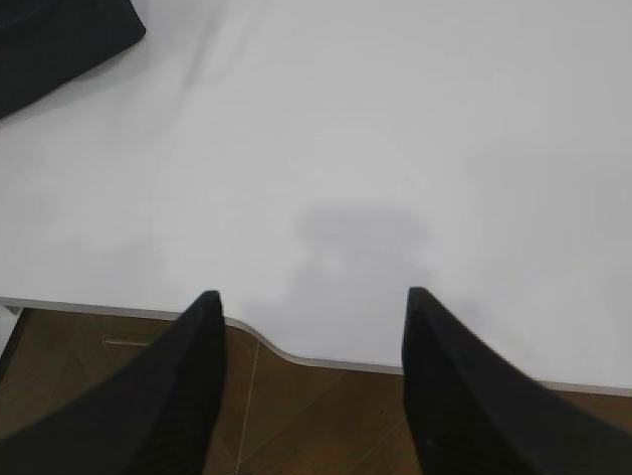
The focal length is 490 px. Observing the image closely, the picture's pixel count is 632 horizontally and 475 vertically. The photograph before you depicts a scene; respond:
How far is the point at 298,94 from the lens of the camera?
50.5 centimetres

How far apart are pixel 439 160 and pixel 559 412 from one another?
40.5 centimetres

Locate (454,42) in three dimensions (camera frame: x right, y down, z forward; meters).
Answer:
(0.155, -0.217, 0.547)

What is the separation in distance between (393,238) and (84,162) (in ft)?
0.950

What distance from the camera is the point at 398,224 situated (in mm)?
420

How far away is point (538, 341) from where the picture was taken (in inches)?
14.38

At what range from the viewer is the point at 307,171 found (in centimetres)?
45.2

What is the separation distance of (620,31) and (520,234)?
31.6cm

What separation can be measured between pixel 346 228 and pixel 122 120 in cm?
25.1

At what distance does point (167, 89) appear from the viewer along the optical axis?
509mm

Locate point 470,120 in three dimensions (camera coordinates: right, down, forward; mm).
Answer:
(152, -115, 484)

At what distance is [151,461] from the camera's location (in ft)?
0.224

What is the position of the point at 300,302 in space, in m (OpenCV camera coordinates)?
(-0.012, 0.050, 0.383)

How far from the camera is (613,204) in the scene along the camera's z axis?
42.8 centimetres

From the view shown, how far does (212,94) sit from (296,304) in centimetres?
25.2

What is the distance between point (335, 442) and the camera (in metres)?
1.144

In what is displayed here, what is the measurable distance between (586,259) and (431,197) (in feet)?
0.431

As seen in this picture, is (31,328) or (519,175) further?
(31,328)

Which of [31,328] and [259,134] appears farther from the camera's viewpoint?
[31,328]

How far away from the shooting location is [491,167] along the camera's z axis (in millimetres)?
452

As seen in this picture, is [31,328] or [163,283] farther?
[31,328]
